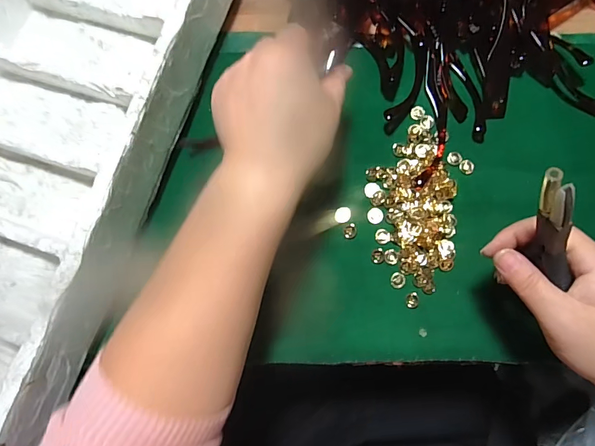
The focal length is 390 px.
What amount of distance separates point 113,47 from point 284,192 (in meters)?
0.261

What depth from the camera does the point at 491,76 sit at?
0.322 metres

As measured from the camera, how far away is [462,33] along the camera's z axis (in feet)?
1.088

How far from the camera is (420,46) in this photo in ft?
1.124

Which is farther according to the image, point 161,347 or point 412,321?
point 412,321

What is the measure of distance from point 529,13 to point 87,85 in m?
0.377

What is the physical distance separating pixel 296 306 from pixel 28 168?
0.845ft

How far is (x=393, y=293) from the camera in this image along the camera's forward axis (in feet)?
1.018

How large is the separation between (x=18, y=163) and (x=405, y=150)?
33.1 centimetres

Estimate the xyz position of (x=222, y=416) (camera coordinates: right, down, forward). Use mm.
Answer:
(-44, 120, 249)

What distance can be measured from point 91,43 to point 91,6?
0.101 ft

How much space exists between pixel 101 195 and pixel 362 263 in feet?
0.652

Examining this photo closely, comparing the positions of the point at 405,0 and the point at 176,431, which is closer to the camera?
the point at 176,431

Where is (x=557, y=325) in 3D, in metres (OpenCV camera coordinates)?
(0.150, 0.059, 0.205)

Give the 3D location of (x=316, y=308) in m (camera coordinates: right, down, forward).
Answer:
(0.018, 0.070, 0.317)

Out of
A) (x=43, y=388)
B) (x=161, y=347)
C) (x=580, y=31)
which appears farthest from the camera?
(x=580, y=31)

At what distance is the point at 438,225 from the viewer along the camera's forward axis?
12.31 inches

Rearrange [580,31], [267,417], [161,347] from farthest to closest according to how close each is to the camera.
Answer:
[267,417]
[580,31]
[161,347]

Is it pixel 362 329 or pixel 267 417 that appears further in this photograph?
pixel 267 417

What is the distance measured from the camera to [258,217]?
0.733 ft

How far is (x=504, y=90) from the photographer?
0.320 meters

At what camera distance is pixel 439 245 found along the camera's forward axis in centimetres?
31.0

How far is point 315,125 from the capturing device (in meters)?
0.244
